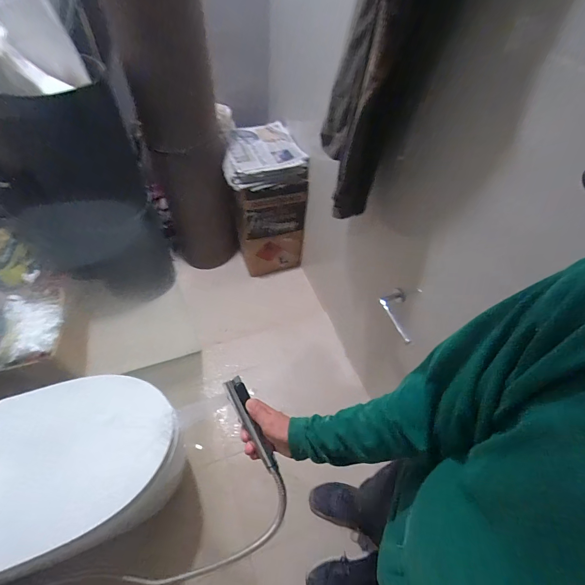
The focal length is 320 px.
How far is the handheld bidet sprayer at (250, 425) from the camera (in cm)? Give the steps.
Endpoints: (231, 379), (274, 471)
Real size ≈ 17.2 cm
Size in the image = sqrt((274 - 231)^2 + (471 - 379)^2) = 102 px
Distance from the camera = focal length * real size / size in the image = 320 * 17.2 / 102 = 54.0 cm
